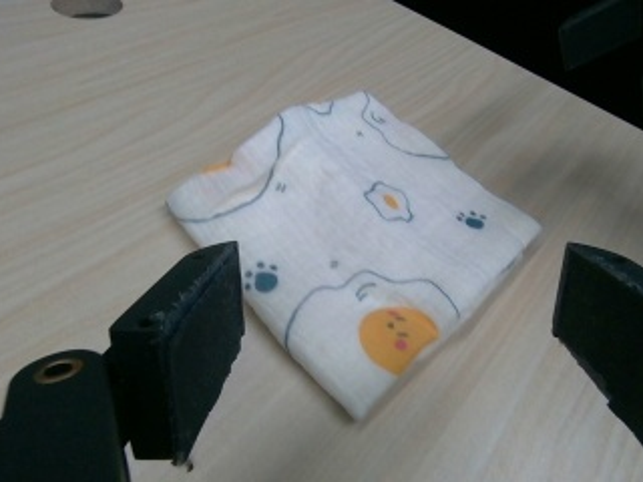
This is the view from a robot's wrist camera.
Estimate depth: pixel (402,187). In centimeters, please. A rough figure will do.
Close to 24 cm.
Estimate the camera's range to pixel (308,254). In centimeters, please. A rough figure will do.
21 cm.
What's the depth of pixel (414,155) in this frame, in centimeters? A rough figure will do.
That's 26 cm.
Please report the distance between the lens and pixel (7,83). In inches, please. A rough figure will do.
Its depth is about 11 in.
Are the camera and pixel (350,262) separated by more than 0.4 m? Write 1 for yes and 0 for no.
0
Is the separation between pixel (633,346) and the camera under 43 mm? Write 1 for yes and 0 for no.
0
